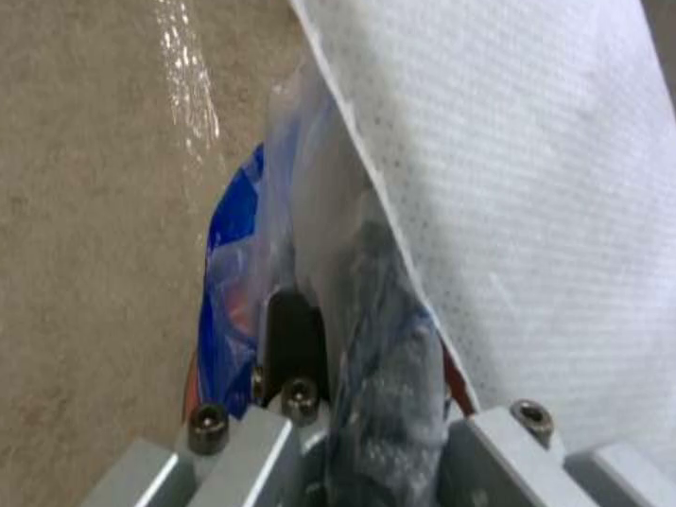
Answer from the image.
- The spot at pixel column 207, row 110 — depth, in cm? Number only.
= 44
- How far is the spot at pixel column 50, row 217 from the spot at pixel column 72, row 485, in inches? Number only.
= 6
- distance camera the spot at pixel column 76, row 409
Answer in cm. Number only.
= 33
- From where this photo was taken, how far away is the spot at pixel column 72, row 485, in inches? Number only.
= 12
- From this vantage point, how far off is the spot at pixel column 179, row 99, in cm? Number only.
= 43
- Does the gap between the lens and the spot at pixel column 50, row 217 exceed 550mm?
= no
